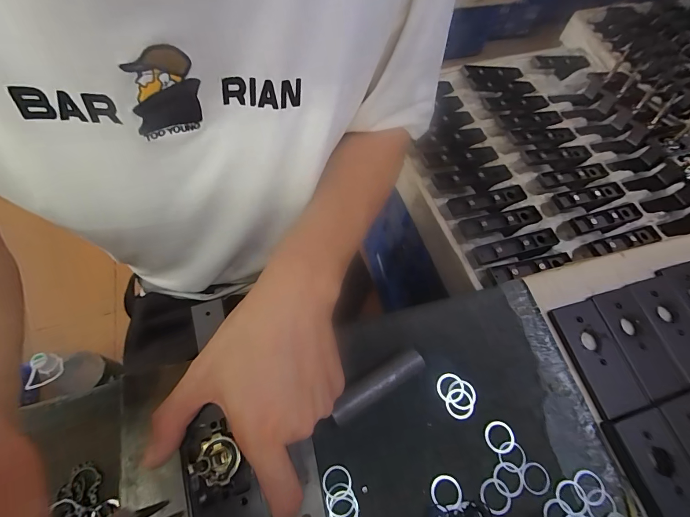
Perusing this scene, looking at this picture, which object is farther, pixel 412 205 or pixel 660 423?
pixel 412 205

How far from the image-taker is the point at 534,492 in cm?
29.5

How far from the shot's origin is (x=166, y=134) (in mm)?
228

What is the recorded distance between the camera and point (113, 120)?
0.204m

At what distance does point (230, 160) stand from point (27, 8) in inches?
5.09

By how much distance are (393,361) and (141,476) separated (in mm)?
217

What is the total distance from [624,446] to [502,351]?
11.9cm

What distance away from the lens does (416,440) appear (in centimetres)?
30.5

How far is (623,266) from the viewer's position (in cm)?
39.4

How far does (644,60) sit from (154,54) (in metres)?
1.392

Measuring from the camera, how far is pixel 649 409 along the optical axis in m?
0.319

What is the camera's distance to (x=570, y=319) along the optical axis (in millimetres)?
353

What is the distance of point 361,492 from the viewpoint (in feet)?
0.939

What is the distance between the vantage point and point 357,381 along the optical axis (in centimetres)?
30.1

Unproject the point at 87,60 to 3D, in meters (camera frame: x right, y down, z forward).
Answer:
(-0.129, -0.100, 0.175)

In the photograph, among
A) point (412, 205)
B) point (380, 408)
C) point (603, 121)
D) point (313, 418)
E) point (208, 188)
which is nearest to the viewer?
point (313, 418)

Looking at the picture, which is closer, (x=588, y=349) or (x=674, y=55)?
(x=588, y=349)

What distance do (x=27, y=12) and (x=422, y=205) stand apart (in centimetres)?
51.7

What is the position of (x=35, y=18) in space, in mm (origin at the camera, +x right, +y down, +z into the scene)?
(-139, -108, 157)

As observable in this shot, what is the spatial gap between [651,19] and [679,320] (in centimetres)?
124.3

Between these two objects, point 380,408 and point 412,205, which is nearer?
point 380,408

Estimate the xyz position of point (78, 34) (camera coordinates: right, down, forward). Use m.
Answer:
(-0.126, -0.107, 0.166)

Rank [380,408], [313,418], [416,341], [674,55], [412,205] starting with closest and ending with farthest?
1. [313,418]
2. [380,408]
3. [416,341]
4. [412,205]
5. [674,55]
